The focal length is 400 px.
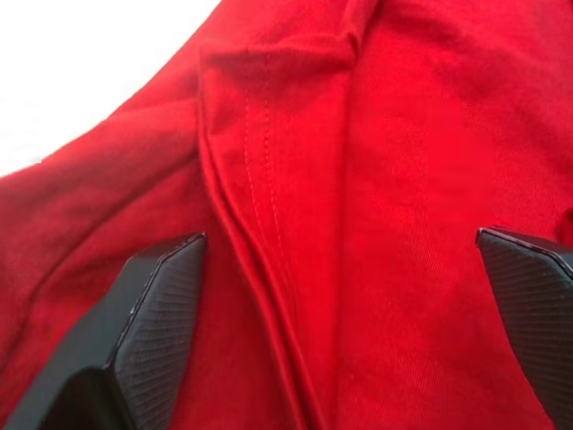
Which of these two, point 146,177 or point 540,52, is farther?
point 540,52

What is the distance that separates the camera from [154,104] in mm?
109

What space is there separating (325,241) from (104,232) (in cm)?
5.3

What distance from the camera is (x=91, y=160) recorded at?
0.095 m

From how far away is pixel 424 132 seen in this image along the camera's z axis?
12.2 cm

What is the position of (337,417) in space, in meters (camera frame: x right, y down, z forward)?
(0.012, 0.047, 0.092)

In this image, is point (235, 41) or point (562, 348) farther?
point (235, 41)

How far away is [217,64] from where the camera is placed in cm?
11.0

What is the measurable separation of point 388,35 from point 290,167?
6.8 centimetres

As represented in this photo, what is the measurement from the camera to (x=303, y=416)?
0.267 ft

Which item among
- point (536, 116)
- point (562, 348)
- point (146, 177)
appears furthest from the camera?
point (536, 116)

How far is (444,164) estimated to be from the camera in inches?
4.64

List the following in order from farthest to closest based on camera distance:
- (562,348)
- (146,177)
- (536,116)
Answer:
(536,116) > (146,177) > (562,348)

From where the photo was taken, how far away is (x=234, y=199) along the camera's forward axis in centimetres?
9.6

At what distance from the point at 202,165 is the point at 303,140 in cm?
2.9

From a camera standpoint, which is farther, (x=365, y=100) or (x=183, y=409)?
(x=365, y=100)

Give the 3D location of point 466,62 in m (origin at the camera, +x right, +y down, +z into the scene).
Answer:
(0.061, -0.052, 0.131)

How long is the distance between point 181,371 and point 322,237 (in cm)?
4.5

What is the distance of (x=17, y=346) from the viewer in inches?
3.20

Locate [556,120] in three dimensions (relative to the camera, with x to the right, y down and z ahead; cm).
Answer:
(9.7, -3.4, 13.8)

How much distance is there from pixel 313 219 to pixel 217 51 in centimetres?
5.4

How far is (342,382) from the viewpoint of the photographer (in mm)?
97

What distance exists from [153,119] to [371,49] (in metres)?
0.077
